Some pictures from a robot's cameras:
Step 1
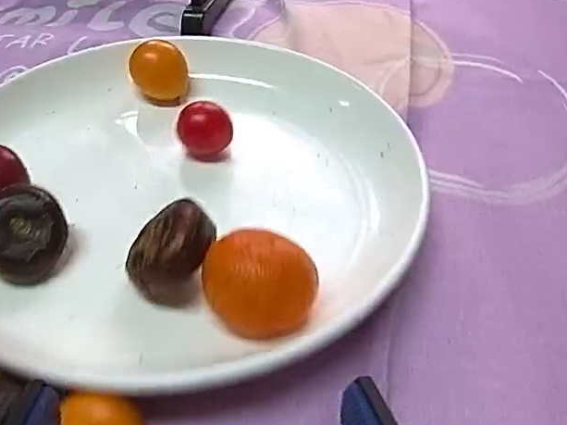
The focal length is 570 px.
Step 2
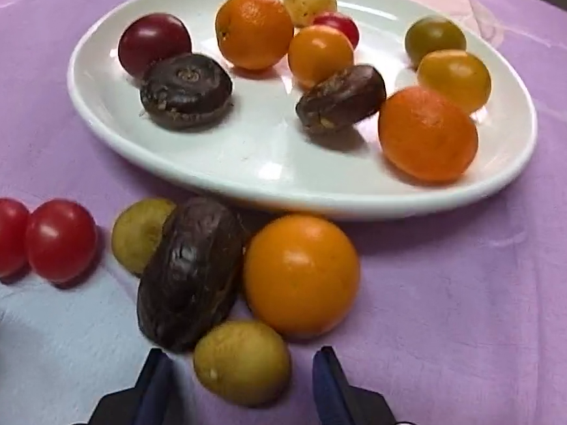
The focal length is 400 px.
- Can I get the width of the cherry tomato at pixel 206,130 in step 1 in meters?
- 0.030 metres
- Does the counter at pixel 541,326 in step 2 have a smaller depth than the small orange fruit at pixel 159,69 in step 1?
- yes
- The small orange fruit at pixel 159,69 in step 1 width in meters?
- 0.036 metres
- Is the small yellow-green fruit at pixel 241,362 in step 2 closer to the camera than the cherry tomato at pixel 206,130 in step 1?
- yes
